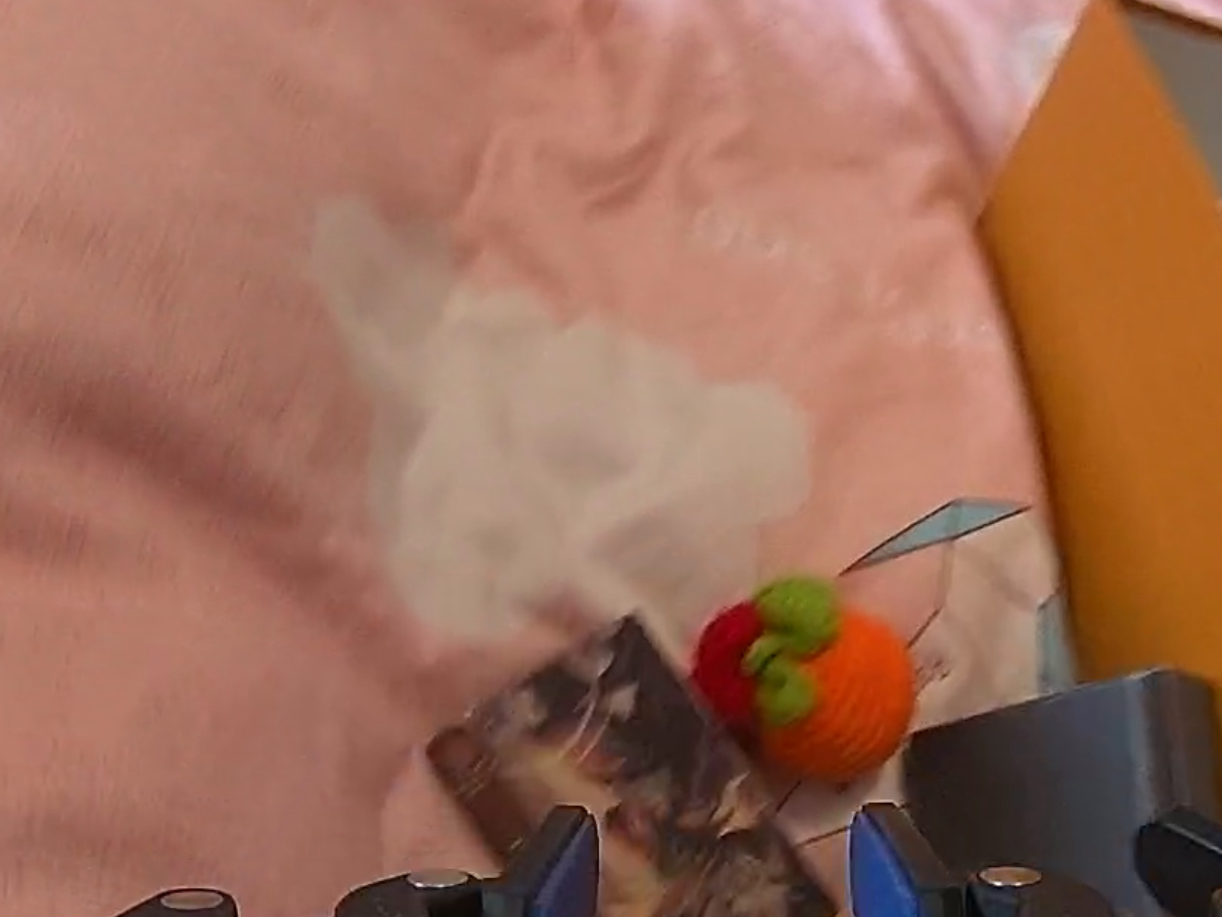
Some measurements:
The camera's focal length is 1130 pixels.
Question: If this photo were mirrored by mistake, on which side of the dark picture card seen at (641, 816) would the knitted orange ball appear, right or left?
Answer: left

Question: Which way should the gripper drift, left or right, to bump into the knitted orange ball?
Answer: right

